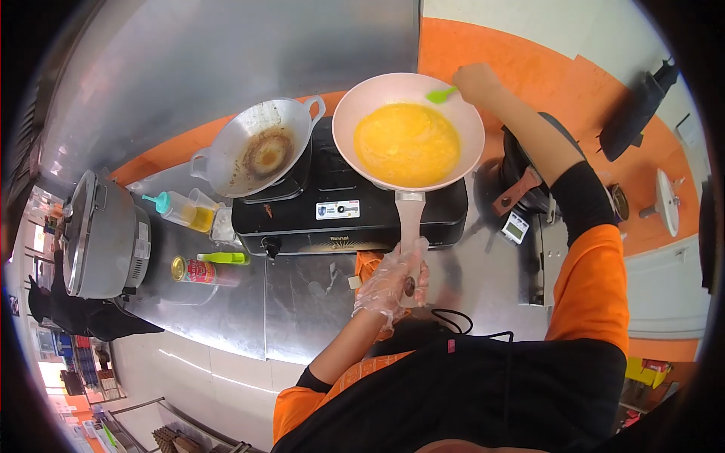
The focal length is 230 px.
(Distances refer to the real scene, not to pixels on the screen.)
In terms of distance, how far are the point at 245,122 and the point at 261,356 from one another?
658mm

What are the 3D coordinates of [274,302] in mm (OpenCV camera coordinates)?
(-239, 186, 588)

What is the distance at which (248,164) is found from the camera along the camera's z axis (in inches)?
21.17

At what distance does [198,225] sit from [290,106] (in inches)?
19.97

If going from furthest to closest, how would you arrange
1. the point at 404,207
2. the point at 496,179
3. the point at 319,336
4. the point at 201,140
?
the point at 201,140, the point at 496,179, the point at 319,336, the point at 404,207

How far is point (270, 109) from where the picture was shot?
20.11 inches

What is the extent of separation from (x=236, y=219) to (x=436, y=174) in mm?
499

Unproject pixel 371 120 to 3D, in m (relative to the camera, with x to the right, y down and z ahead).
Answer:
(0.020, -0.265, 0.495)

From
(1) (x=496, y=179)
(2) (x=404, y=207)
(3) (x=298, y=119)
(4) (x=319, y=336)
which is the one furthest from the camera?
(1) (x=496, y=179)

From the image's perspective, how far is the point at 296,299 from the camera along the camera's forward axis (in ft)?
1.92

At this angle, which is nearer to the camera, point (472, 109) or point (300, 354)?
point (472, 109)

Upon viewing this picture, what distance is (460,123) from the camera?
1.431ft

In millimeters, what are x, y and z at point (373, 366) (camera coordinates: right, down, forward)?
(16, 189, 296)

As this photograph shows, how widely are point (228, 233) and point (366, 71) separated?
638mm

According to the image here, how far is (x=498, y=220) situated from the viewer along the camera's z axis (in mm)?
590

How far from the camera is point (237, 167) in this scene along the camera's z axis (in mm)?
523

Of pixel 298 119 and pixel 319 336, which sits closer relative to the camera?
pixel 298 119

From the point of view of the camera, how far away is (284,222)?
525mm

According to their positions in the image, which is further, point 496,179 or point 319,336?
point 496,179

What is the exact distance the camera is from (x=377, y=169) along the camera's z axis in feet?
1.53

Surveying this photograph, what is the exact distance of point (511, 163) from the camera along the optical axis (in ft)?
1.55

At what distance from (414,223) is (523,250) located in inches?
18.73

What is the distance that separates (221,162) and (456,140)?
0.57 meters
